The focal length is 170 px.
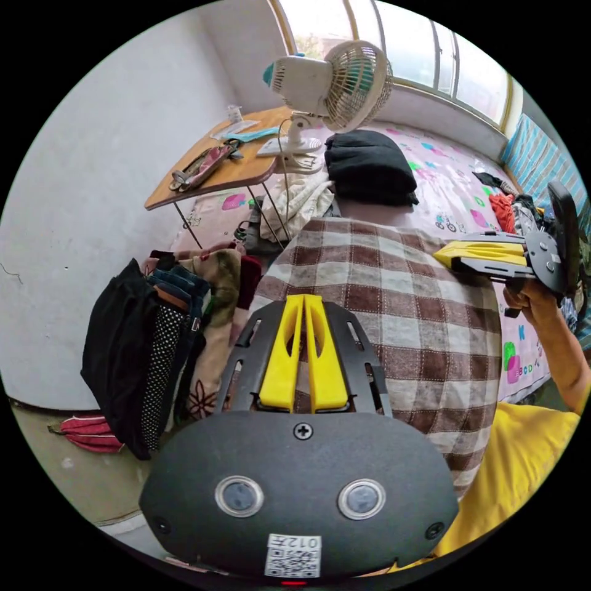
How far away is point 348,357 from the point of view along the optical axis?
0.078 meters

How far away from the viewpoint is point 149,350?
271 mm

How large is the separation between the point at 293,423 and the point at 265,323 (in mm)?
57

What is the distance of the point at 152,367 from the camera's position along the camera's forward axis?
0.273 meters

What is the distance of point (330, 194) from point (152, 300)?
80.1 centimetres

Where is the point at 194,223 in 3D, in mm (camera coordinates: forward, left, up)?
(964, 679, 509)

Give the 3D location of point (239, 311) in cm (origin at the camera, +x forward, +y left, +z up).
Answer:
(56.4, 19.2, -3.4)

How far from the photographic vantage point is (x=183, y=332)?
1.133ft

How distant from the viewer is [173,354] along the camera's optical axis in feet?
1.037

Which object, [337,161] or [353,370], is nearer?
[353,370]

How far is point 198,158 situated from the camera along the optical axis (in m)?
0.443

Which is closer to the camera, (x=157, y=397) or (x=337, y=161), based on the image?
(x=157, y=397)

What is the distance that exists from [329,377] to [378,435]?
0.032m

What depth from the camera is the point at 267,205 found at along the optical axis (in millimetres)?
739

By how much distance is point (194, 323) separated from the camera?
1.253ft

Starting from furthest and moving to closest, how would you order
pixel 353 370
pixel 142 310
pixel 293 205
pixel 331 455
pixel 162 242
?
pixel 162 242 → pixel 293 205 → pixel 142 310 → pixel 353 370 → pixel 331 455

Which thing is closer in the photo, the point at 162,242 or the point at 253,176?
the point at 253,176

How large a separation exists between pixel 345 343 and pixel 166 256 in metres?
0.842

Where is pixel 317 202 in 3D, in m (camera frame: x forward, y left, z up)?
(0.707, -0.092, 0.444)

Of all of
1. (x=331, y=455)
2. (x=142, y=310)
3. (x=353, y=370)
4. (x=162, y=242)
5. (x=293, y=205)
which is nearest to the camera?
(x=331, y=455)

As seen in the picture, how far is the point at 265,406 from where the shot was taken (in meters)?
0.063

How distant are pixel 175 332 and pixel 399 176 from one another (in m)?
1.116

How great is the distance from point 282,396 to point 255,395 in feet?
0.038
